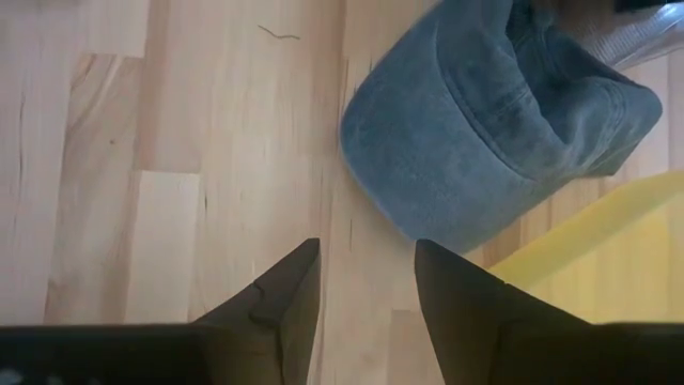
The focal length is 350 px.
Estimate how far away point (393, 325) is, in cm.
24.4
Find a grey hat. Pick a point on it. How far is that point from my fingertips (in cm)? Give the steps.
Where the fingertips would meet: pixel (373, 253), depth ≈ 10.9 cm
Grey hat: pixel (490, 116), depth ≈ 19.5 cm
Forward = object depth - fingertip depth = 19.5 - 10.9 = 8.6 cm
Right of the fingertips ≈ 7.4 cm
Down from the fingertips ≈ -6.3 cm
Total distance = sqrt(forward^2 + right^2 + down^2) = sqrt(8.6^2 + 7.4^2 + (-6.3)^2) = 13.0 cm
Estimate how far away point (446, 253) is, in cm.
9.4
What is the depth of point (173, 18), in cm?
24.4
